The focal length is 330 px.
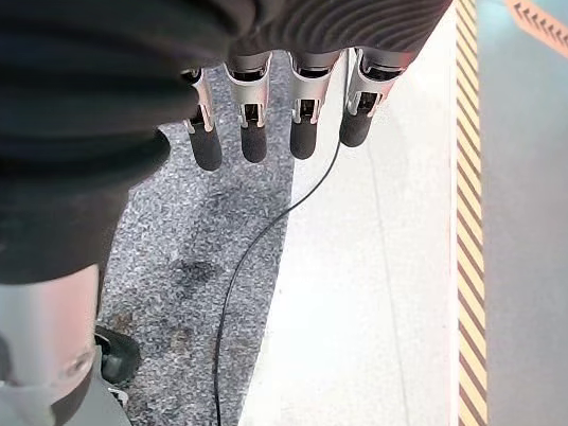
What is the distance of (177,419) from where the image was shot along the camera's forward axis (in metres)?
0.463

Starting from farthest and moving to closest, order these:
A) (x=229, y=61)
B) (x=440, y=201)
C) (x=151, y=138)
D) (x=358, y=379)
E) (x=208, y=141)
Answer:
(x=440, y=201)
(x=358, y=379)
(x=208, y=141)
(x=229, y=61)
(x=151, y=138)

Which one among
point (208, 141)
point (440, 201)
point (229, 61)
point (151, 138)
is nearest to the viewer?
point (151, 138)

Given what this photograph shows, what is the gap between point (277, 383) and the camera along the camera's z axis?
1.749 ft

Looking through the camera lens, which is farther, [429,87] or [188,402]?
[429,87]

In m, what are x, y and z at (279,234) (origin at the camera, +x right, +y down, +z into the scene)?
(-0.007, 0.040, 0.602)

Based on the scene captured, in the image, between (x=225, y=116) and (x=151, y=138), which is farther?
(x=225, y=116)

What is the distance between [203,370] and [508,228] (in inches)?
32.53

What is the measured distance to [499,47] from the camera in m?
1.118

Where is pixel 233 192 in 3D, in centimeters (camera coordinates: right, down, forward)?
(-8.6, -3.5, 58.4)

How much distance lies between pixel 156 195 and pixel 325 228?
31.8 centimetres

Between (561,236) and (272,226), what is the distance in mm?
879

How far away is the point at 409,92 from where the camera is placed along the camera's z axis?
0.887 meters

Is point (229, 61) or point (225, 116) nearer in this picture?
point (229, 61)

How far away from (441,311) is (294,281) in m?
0.349

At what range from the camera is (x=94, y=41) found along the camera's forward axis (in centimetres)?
4.5

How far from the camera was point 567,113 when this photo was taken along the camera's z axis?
1169 millimetres

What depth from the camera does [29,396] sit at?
6.5cm

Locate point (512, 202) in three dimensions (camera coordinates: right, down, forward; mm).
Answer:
(609, -25, 926)

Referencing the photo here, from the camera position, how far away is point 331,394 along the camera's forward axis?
1.861 ft

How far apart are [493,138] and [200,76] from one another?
1.060 m

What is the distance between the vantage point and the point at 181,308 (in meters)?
0.497

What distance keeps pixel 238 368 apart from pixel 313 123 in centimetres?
44.0
